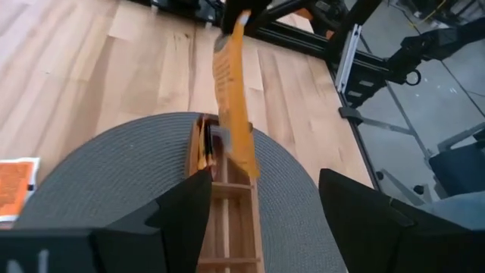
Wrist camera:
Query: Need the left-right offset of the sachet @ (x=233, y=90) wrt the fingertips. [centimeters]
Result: left 1.6cm
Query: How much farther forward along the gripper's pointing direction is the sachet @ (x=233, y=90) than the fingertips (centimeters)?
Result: 2.3cm
